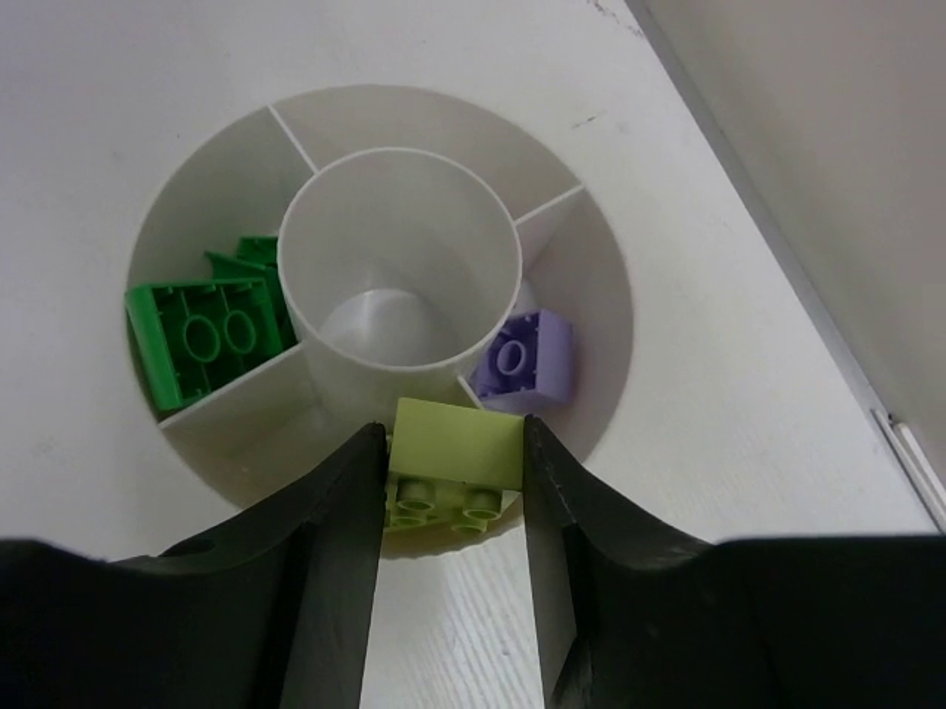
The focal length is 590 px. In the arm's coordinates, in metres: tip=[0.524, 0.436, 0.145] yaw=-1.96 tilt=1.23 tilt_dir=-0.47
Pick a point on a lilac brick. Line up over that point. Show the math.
Lilac brick: at (525, 359)
Spot straight below the gripper: (455, 434)
Error right in the image ≈ 0.034 m
Error up in the image ≈ 0.039 m
Image right, in the arm's axes = (cos(yaw), sin(yaw)) = (cos(-1.96), sin(-1.96)) = (-0.379, -0.925)
Image up, in the arm's axes = (-sin(yaw), cos(yaw)) = (0.925, -0.379)
Move = error right × image right + error up × image up = 0.034 × (-0.379, -0.925) + 0.039 × (0.925, -0.379) = (0.023, -0.046) m
Goal = tip + move = (0.524, 0.436) + (0.023, -0.046) = (0.547, 0.390) m
Length of the move = √(0.023² + (-0.046)²) = 0.051 m
Lined up to begin with (within 0.02 m)? 0.051 ≥ 0.02, so no
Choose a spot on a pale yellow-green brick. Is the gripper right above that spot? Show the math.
Pale yellow-green brick: at (454, 439)
Spot straight below the gripper: (455, 434)
Error right in the image ≈ -0.003 m
Error up in the image ≈ -0.005 m
Image right, in the arm's axes = (cos(yaw), sin(yaw)) = (cos(-1.96), sin(-1.96)) = (-0.379, -0.925)
Image up, in the arm's axes = (-sin(yaw), cos(yaw)) = (0.925, -0.379)
Move = error right × image right + error up × image up = -0.003 × (-0.379, -0.925) + (-0.005) × (0.925, -0.379) = (-0.003, 0.005) m
Goal = tip + move = (0.524, 0.436) + (-0.003, 0.005) = (0.521, 0.441) m
Length of the move = √((-0.003)² + 0.005²) = 0.006 m
Lined up (within 0.02 m)? 0.006 < 0.02, so yes
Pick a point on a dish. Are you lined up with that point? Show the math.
Dish: at (600, 259)
Spot straight below the gripper: (455, 434)
Error right in the image ≈ 0.052 m
Error up in the image ≈ 0.065 m
Image right, in the arm's axes = (cos(yaw), sin(yaw)) = (cos(-1.96), sin(-1.96)) = (-0.379, -0.925)
Image up, in the arm's axes = (-sin(yaw), cos(yaw)) = (0.925, -0.379)
Move = error right × image right + error up × image up = 0.052 × (-0.379, -0.925) + 0.065 × (0.925, -0.379) = (0.040, -0.073) m
Goal = tip + move = (0.524, 0.436) + (0.040, -0.073) = (0.564, 0.363) m
Length of the move = √(0.040² + (-0.073)²) = 0.083 m
Lined up (within 0.02 m)? 0.083 ≥ 0.02, so no
